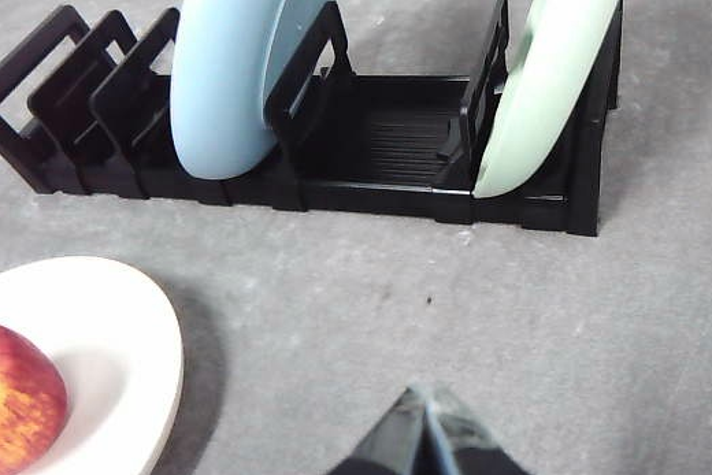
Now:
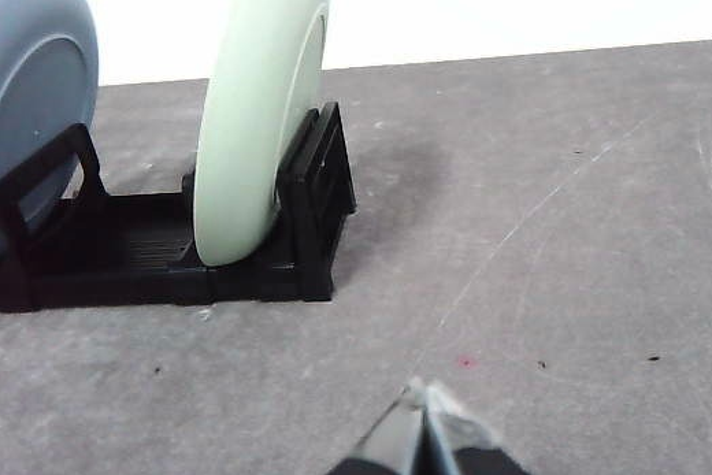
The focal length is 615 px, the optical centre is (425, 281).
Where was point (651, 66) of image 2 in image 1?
out of view
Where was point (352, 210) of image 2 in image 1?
[615, 105]
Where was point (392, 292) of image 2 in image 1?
[668, 233]
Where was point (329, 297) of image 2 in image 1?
[595, 232]
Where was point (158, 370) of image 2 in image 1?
[430, 301]
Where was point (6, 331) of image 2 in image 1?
[283, 233]
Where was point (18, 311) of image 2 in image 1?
[290, 210]
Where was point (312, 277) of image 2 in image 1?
[583, 214]
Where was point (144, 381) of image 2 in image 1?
[419, 312]
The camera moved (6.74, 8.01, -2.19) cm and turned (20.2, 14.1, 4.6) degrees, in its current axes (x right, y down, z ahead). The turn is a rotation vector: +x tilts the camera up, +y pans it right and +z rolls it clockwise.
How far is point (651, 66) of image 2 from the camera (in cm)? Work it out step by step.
In image 1: out of view, so can't triangulate
Depth ≈ 63.8 cm
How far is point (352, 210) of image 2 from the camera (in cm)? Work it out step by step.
In image 1: (615, 105)
Lens distortion: small
Without the rotation = (615, 105) rotated by (-20.2, -14.1, -4.6) degrees = (448, 322)
Parallax in y = 322 - 210 = 112 px
Pixels from centre = 322 - 281 = 41 px
Depth = (focal length × move down - pixels from centre × move ahead) / parallax = (615 × 8.01 - 41 × (-2.19)) / 112 = (4926.15 - (-89.79)) / 112 = 5015.94 / 112 = 44.8 cm
